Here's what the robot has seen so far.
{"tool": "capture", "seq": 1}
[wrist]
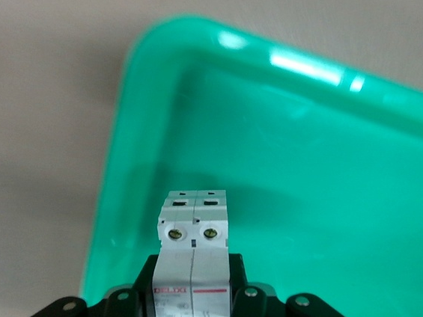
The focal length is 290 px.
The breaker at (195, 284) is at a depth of 12.8 cm.
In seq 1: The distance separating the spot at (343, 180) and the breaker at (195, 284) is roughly 13.5 cm.
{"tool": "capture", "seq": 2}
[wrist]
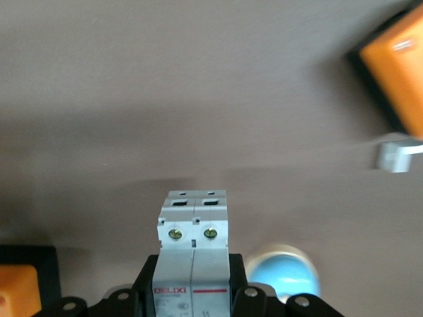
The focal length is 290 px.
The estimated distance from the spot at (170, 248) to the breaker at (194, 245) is 1.2 cm.
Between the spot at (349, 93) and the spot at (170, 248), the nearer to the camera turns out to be the spot at (170, 248).
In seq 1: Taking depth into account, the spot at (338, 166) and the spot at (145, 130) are 13.4 cm apart.
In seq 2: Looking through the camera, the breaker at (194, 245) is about 14.7 cm away.
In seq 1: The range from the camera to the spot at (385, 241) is 21.9 cm.
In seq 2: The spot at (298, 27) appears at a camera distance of 21.6 cm.
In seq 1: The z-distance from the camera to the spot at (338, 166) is 20.3 cm.
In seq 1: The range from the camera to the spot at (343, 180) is 20.6 cm.
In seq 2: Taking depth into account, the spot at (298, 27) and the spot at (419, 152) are 14.3 cm apart.
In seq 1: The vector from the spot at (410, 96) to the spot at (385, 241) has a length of 11.6 cm.
